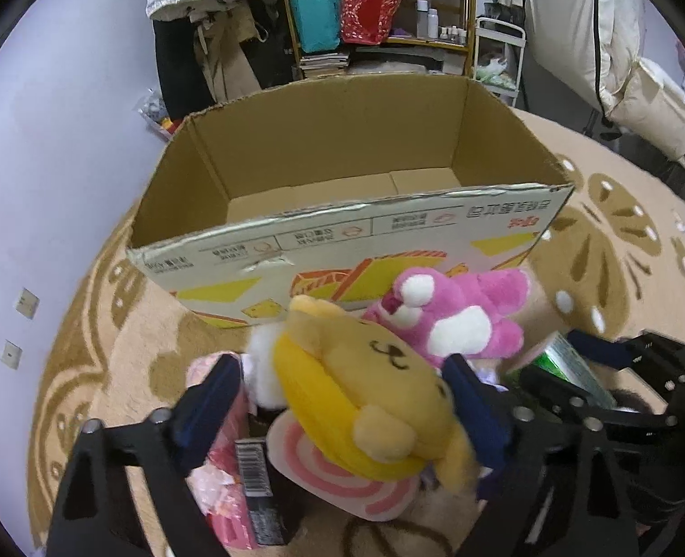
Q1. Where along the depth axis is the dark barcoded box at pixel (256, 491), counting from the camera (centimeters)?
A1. 10.6 centimetres.

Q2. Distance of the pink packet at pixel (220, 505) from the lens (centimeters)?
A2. 10.6 centimetres.

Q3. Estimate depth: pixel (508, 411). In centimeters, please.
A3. 6.6 centimetres.

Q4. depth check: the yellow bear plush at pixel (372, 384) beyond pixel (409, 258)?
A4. No.

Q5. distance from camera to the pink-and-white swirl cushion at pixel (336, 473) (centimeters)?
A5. 10.7 centimetres.

